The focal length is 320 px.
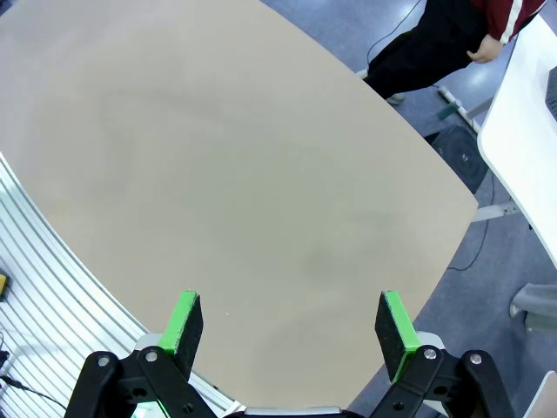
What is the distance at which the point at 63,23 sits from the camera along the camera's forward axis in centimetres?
48.0

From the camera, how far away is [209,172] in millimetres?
496

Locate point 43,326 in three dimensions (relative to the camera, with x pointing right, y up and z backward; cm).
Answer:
(-50.8, -23.8, -51.5)

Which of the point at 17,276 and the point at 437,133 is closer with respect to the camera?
the point at 17,276

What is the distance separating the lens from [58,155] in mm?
447

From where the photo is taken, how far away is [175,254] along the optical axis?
466mm

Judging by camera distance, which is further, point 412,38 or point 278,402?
point 412,38

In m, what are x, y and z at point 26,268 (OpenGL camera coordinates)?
(-0.554, -0.116, -0.526)

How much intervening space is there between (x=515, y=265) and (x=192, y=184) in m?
2.11

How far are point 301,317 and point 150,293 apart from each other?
24.1 centimetres

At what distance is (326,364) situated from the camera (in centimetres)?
48.4

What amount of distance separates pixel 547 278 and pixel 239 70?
2531mm

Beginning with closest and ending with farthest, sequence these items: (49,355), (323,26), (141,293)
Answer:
(141,293) < (49,355) < (323,26)

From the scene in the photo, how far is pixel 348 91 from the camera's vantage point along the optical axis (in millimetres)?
574

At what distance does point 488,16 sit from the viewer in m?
0.64

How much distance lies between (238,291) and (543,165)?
3.022ft

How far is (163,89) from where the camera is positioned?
1.647 feet

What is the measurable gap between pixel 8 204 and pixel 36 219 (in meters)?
0.10

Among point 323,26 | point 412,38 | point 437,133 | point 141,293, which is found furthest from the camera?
point 323,26

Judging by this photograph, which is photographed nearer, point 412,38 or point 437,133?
point 412,38

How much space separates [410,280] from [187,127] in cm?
47.5

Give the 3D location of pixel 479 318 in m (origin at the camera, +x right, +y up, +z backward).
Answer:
(1.199, -0.615, -1.559)

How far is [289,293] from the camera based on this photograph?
491 millimetres
